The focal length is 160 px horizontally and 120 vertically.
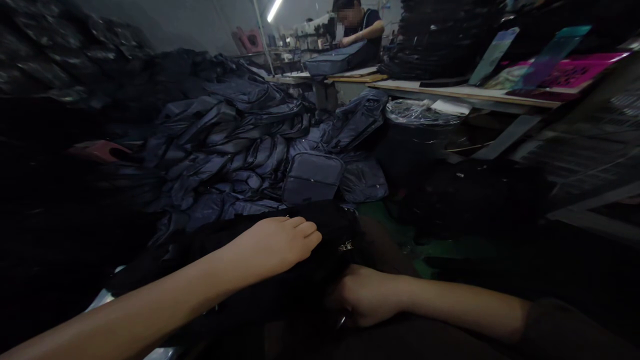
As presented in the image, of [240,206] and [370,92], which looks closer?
[370,92]

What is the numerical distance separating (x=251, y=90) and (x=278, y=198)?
1.037m

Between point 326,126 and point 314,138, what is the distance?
0.462 feet

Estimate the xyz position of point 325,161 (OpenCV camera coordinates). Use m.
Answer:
(0.006, -0.159, 0.936)

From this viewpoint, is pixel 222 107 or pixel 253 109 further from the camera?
pixel 253 109

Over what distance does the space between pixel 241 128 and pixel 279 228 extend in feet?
3.752

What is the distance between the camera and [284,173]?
1.117 m

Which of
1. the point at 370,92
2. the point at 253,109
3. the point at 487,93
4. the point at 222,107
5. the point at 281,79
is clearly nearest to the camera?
the point at 487,93

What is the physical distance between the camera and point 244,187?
1.100m

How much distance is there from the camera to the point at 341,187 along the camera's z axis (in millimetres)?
1076

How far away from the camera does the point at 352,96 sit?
1076mm

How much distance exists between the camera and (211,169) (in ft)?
3.589

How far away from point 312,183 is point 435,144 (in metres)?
0.686

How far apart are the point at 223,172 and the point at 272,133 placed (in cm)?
52.5

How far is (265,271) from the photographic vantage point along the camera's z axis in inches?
6.25

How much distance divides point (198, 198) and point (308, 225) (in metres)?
1.388

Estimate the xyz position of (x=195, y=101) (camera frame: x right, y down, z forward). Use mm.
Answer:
(-828, -680, 1007)

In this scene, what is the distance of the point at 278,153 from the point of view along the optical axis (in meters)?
1.139

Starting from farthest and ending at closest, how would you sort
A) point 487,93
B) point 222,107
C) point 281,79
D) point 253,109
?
point 281,79 > point 253,109 > point 222,107 > point 487,93

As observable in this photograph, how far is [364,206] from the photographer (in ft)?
3.596

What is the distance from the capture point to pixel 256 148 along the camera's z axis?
1.136m

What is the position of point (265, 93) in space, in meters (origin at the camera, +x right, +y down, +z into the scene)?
(-0.417, -0.824, 1.105)
